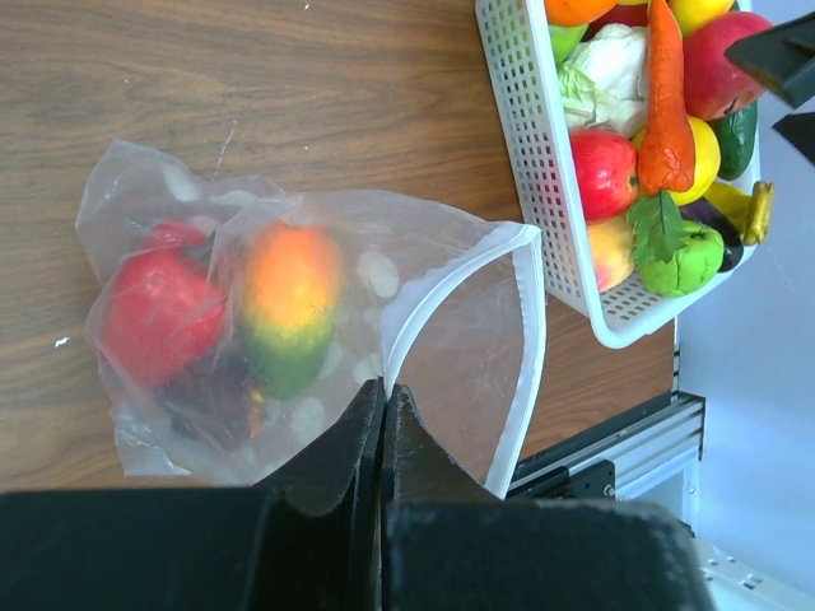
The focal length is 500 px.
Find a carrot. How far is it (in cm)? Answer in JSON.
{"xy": [666, 162], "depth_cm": 37.0}
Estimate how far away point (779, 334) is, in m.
0.59
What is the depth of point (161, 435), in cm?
26.6
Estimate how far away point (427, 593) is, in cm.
3.0
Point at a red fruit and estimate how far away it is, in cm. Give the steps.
Location: (604, 155)
Edge pixels: (600, 129), (613, 215)
Size in the image = sqrt((613 - 600)^2 + (215 - 129)^2) = 87 px
True size ≈ 6.9 cm
Distance from the camera = focal length * true size / size in the image = 500 * 6.9 / 87 = 39.7 cm
